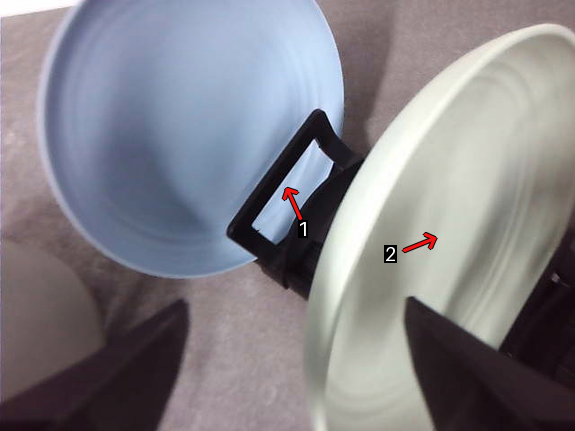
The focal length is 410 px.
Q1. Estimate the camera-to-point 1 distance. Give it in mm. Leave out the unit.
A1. 301

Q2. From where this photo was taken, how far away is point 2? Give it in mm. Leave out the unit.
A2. 185

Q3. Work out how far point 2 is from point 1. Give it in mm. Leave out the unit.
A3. 138

